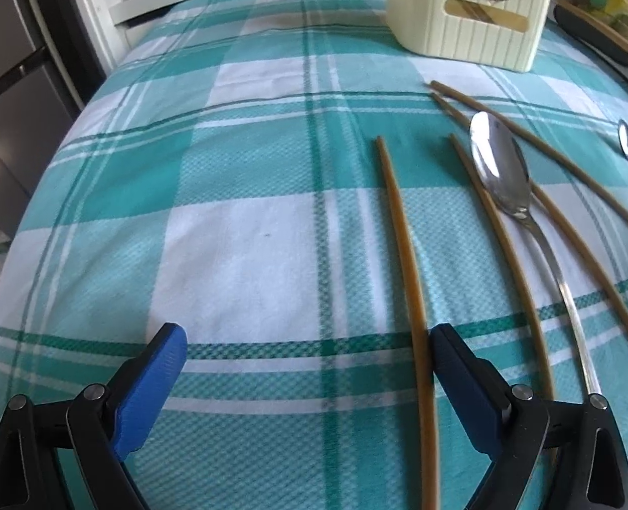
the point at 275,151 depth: 17 cm
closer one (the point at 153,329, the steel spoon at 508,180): the point at 153,329
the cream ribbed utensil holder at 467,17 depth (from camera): 20 cm
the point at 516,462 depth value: 4 cm
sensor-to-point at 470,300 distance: 12 cm
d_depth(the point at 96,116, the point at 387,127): 4 cm
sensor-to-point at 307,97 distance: 20 cm
